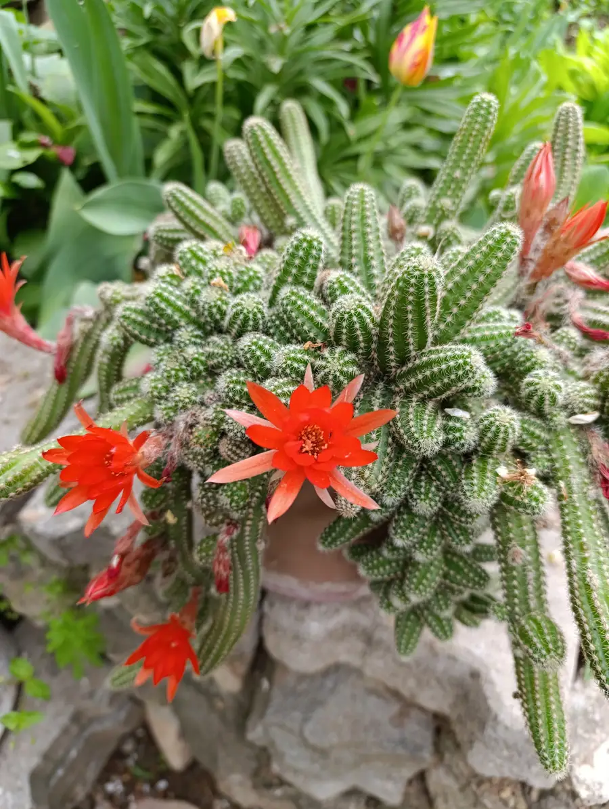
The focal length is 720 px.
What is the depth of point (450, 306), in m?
0.26
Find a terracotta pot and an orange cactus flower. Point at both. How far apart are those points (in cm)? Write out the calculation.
Terracotta pot: pixel (305, 556), depth ≈ 33.0 cm
Orange cactus flower: pixel (306, 443), depth ≈ 22.5 cm
Offset across the image ≈ 5.7 cm
Depth offset = 33.0 − 22.5 = 10.5 cm
Straight-line distance = √(offset across the image² + depth offset²) = √(5.7² + 10.5²) = 11.9 cm
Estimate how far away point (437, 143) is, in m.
0.47
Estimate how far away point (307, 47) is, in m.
0.40
